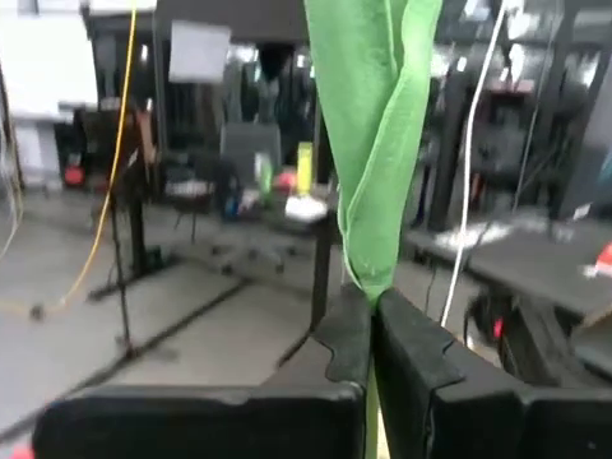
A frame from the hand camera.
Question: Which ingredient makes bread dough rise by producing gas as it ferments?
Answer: Yeast

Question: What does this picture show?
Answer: A black gripper pinches a piece of green fabric in a blurry workshop-like room with tables, a chair and hanging cables.

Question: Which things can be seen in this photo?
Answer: Green cloth, black gripper, tables, chair, yellow cable, white cable

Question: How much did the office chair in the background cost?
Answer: Can't tell from the photo.

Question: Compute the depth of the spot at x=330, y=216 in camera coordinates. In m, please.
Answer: 1.85

